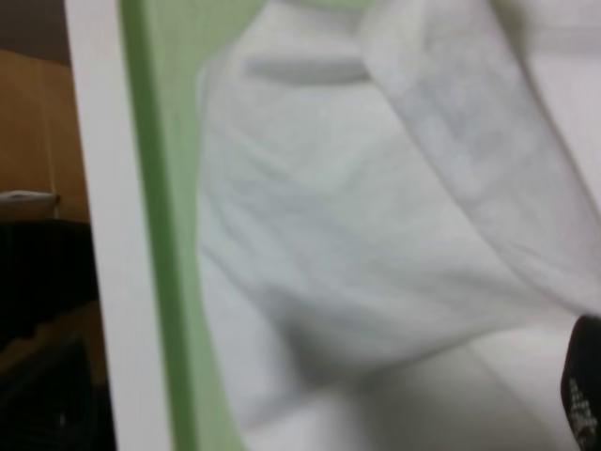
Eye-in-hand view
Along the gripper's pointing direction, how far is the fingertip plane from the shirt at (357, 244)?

Counting only the direction the gripper points, the shirt at (357, 244) is ahead of the jaw tips by 10.6cm.

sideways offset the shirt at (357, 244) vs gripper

The side offset from the fingertips to the shirt at (357, 244) works out to 1.8cm to the right.

